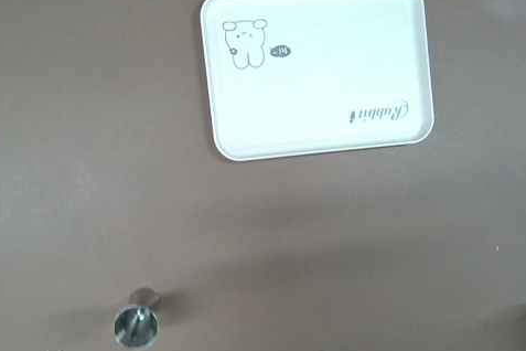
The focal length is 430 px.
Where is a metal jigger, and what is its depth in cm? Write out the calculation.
Position in the image: (136, 327)
Endpoints: (116, 317), (157, 320)
Apparent span = √((157 − 116)² + (320 − 317)²) = 41 px
Actual span ≈ 4.5 cm
Depth = focal length × actual span ÷ apparent span = 430 × 4.5 ÷ 41 = 47.2 cm
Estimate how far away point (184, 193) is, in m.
0.567
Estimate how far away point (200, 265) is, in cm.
57.3
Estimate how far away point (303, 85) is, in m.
0.575
